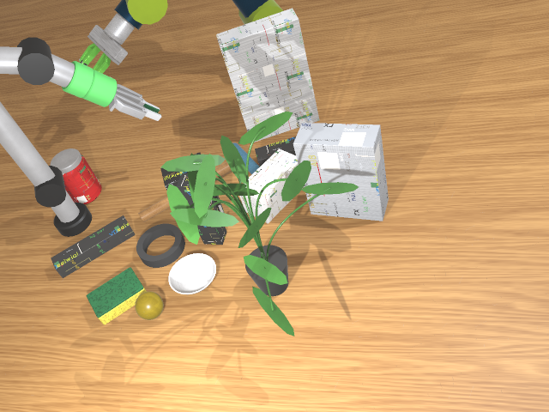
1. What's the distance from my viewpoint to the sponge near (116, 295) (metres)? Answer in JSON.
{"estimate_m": 1.2}
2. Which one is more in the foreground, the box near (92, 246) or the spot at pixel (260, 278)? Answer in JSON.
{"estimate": "spot at pixel (260, 278)"}
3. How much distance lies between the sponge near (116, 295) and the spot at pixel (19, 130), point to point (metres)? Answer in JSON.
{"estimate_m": 0.4}
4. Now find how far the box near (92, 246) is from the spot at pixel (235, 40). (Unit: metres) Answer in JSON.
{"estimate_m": 0.6}
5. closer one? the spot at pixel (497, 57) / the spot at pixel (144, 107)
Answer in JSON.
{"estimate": "spot at pixel (144, 107)"}
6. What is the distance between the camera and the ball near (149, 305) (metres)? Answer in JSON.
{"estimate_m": 1.1}
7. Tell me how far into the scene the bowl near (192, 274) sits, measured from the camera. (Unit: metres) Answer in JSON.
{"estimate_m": 1.2}
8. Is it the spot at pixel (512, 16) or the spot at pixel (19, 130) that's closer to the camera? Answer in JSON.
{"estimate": "spot at pixel (19, 130)"}
